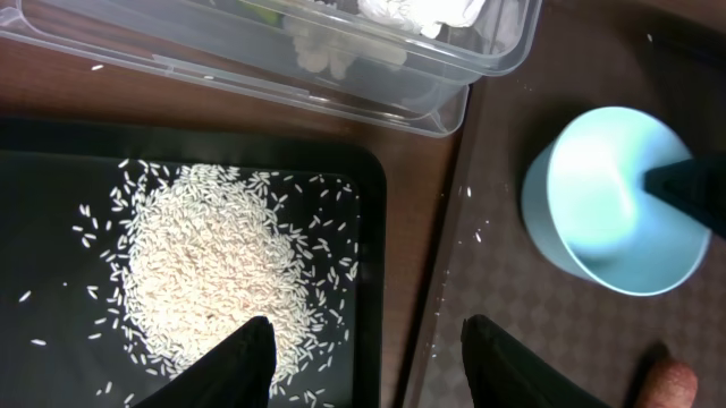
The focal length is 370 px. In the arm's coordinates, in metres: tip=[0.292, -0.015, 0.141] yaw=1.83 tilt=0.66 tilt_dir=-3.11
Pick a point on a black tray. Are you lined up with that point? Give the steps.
Black tray: at (59, 156)
Going straight down, the gripper lands at: (324, 297)
Error right in the picture ≈ -0.169 m
Error up in the picture ≈ 0.086 m
Picture right, in the arm's axes = (cos(yaw), sin(yaw)) = (cos(1.83), sin(1.83)) = (-0.256, 0.967)
Picture up, in the arm's axes = (-sin(yaw), cos(yaw)) = (-0.967, -0.256)
Move = error right * picture right + error up * picture up = -0.169 * (-0.256, 0.967) + 0.086 * (-0.967, -0.256) = (-0.040, -0.185) m
Target = tip + move = (0.292, -0.015) + (-0.040, -0.185) = (0.252, -0.200) m
Length of the move = sqrt((-0.040)^2 + (-0.185)^2) = 0.189 m
Lined up (within 0.02 m)? 0.189 >= 0.02, so no
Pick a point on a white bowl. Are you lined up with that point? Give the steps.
White bowl: at (608, 232)
Going straight down, the gripper lands at: (324, 297)
Error right in the picture ≈ 0.207 m
Error up in the picture ≈ 0.047 m
Picture right, in the arm's axes = (cos(yaw), sin(yaw)) = (cos(1.83), sin(1.83)) = (-0.256, 0.967)
Picture up, in the arm's axes = (-sin(yaw), cos(yaw)) = (-0.967, -0.256)
Move = error right * picture right + error up * picture up = 0.207 * (-0.256, 0.967) + 0.047 * (-0.967, -0.256) = (-0.098, 0.188) m
Target = tip + move = (0.292, -0.015) + (-0.098, 0.188) = (0.194, 0.173) m
Length of the move = sqrt((-0.098)^2 + 0.188^2) = 0.212 m
Lined up (within 0.02 m)? 0.212 >= 0.02, so no
